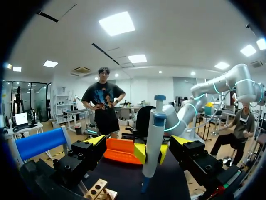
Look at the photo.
Let me know the depth of the pipette at column 153, row 145.
~12 cm.
Estimate the camera's range to the spot at pixel column 192, row 78.
~474 cm.
Report the depth value at the spot at pixel column 118, row 61.
~305 cm.
Estimate the real-world distance between the spot at pixel column 154, row 42 and the spot at pixel column 118, row 61.
~166 cm.
If you measured from the camera, would the spot at pixel column 154, row 42 or the spot at pixel column 144, row 77 be closer?
The spot at pixel column 154, row 42.
